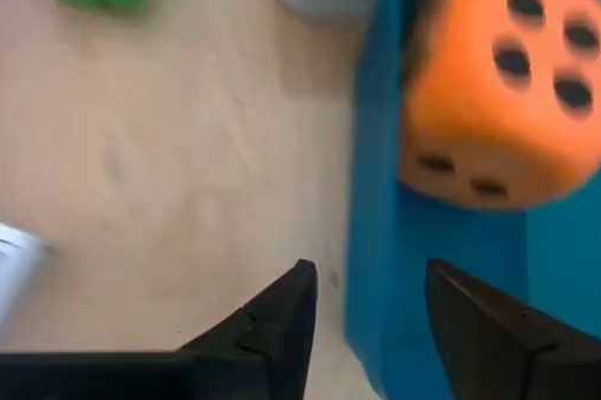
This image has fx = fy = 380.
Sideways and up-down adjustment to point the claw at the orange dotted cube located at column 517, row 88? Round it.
5cm right, 5cm up
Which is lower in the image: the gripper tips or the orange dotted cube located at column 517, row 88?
the gripper tips
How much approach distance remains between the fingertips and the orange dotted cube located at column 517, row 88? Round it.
roughly 3cm
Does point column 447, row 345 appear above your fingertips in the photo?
no
